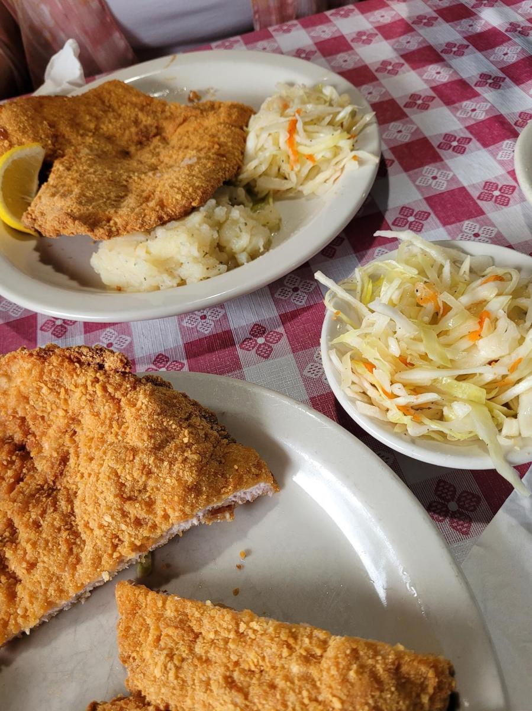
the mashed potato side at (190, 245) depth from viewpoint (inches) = 18.8
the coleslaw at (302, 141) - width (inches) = 3.8
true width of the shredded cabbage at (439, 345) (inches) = 5.7
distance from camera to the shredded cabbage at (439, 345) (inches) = 15.7
